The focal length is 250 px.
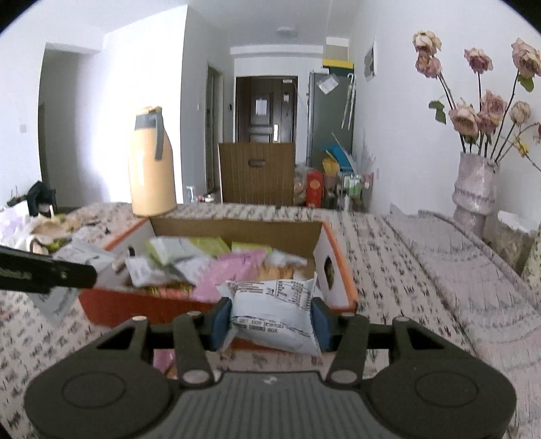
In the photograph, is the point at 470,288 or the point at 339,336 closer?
the point at 339,336

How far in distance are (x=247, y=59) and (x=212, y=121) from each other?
164.4cm

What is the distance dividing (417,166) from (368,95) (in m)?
1.329

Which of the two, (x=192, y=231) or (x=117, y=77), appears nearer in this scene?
(x=192, y=231)

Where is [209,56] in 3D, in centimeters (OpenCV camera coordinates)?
(-90.2, -272.4, 283.1)

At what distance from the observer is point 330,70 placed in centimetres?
250.5

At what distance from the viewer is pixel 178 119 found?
2449 millimetres

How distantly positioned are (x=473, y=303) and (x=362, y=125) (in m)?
2.408

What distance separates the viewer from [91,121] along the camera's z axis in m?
2.461

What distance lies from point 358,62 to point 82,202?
13.826 ft

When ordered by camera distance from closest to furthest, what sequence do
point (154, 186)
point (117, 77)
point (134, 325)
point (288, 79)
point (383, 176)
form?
point (134, 325)
point (154, 186)
point (383, 176)
point (117, 77)
point (288, 79)

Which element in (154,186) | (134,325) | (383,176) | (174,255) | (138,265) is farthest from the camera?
(383,176)

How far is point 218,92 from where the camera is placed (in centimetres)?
353.9

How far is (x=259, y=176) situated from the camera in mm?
1236

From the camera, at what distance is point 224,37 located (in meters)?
3.039

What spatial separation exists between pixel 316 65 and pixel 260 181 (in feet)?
13.107

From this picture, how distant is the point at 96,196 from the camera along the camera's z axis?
115.79 inches

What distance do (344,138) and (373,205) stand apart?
52.18 inches

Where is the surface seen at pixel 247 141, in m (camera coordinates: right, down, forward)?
(-0.474, -1.987, 4.570)

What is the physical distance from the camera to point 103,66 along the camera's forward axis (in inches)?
83.01

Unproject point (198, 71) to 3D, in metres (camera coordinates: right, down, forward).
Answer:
(-0.957, -2.264, 2.620)

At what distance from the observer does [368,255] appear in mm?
462

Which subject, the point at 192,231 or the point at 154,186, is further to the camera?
the point at 154,186
